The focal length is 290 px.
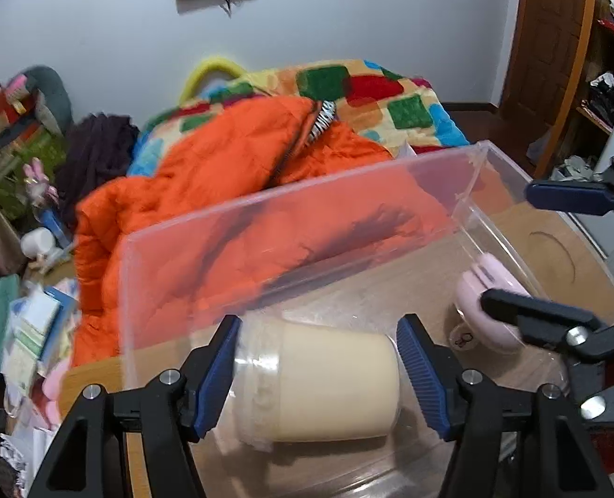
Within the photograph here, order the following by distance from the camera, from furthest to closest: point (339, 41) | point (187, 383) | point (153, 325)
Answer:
point (339, 41), point (153, 325), point (187, 383)

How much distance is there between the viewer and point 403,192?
18.2cm

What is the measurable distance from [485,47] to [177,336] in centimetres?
249.8

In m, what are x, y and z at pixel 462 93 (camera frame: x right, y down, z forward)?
(1.225, -1.247, 1.808)

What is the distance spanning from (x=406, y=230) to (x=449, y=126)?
527 mm

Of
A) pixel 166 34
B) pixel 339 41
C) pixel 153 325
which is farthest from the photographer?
pixel 339 41

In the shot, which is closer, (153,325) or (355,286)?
(153,325)

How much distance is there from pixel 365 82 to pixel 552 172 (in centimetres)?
121.2

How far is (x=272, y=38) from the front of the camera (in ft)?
4.10

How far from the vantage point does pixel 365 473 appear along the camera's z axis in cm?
12.1

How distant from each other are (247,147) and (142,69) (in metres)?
1.48

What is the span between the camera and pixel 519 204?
16.5 centimetres

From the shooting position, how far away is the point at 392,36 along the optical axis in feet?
4.50

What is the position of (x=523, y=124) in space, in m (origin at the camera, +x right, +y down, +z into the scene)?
(1.663, -0.968, 1.612)

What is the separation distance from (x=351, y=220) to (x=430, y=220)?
0.261 ft

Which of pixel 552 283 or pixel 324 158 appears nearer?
pixel 552 283

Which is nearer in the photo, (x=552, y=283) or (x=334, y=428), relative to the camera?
(x=334, y=428)

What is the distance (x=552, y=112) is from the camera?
128.1 centimetres

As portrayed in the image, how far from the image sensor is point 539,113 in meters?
1.41

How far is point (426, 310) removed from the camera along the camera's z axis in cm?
18.2

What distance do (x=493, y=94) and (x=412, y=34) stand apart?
1.03 metres

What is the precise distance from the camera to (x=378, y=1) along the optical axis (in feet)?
3.83

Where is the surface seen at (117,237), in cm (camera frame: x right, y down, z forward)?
(-23.5, -1.4, 30.1)
